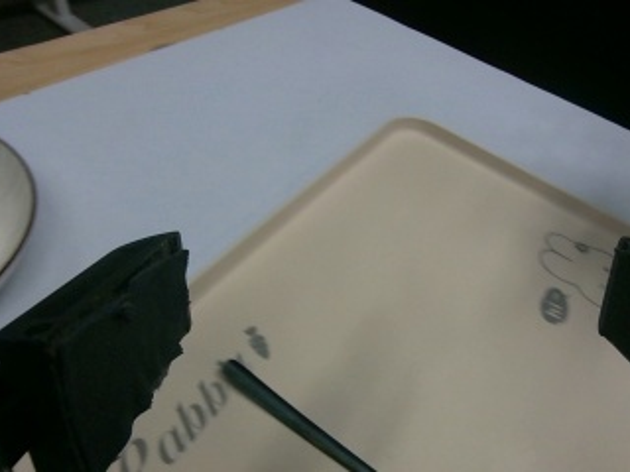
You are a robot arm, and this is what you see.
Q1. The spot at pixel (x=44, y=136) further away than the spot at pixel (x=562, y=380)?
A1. yes

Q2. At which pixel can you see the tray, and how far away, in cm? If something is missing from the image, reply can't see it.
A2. (x=449, y=295), 26.4 centimeters

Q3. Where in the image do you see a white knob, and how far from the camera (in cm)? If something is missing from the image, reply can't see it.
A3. can't see it

